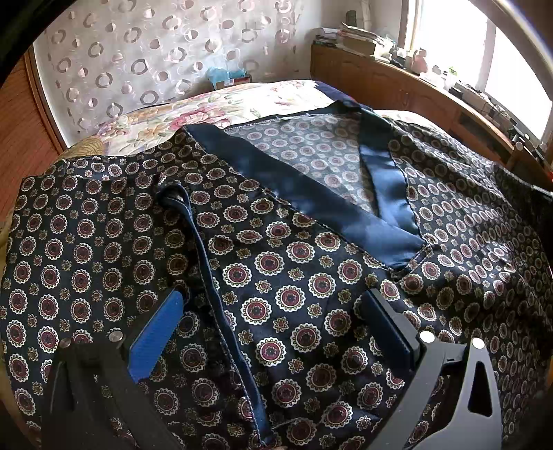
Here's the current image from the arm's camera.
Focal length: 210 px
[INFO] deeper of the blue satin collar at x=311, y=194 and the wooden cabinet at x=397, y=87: The wooden cabinet.
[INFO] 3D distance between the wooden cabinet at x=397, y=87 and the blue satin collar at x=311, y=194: 57.6 inches.
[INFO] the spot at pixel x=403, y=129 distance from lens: 8.8 inches.
